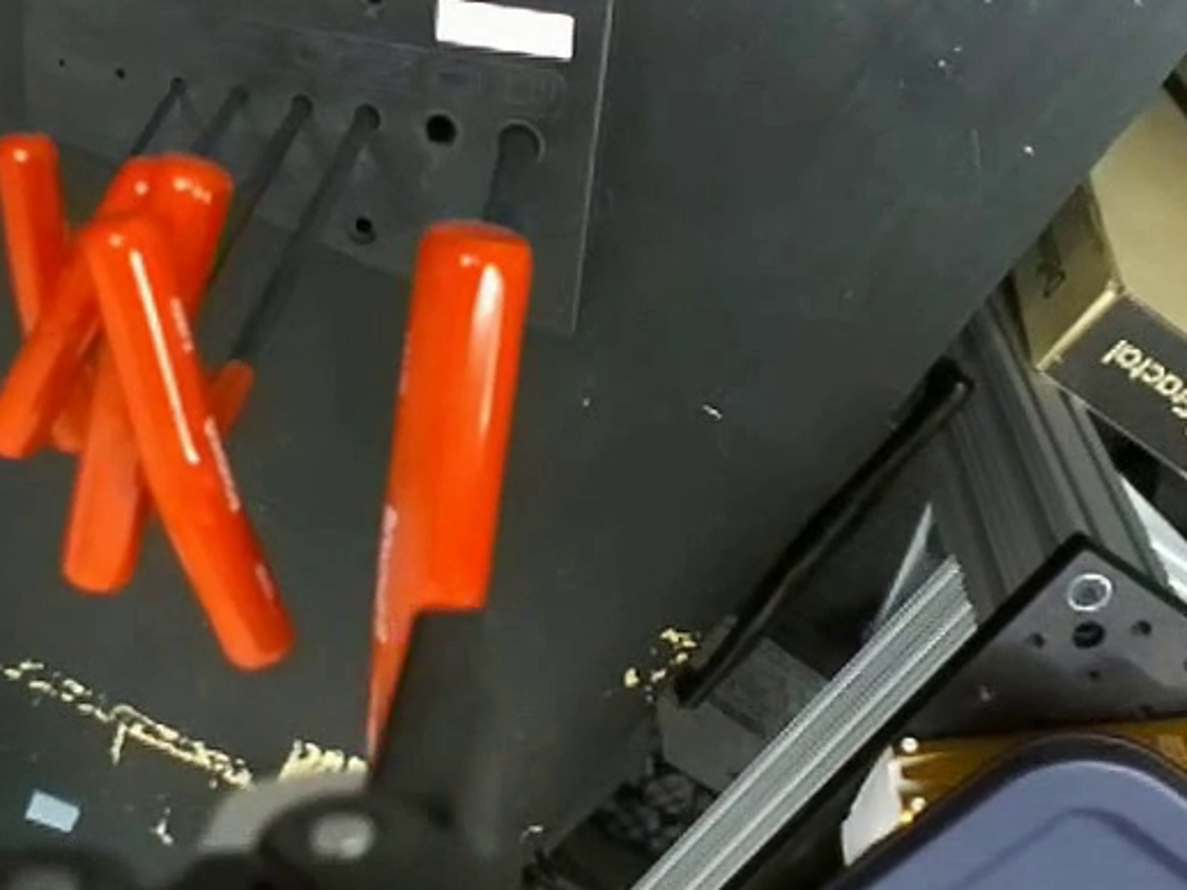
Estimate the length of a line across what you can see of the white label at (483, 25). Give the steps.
Real size ≈ 4.3 cm
Edge pixels: (435, 18), (573, 38)
Size in the image = sqrt((573 - 435)^2 + (38 - 18)^2) = 139 px
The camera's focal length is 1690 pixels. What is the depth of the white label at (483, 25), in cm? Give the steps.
Distance from the camera = focal length * real size / size in the image = 1690 * 4.3 / 139 = 52.3 cm
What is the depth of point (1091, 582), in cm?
56.9
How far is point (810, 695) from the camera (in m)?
0.705
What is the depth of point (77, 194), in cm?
58.0
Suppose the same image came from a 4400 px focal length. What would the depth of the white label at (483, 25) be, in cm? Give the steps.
Distance from the camera = focal length * real size / size in the image = 4400 * 4.3 / 139 = 136.1 cm
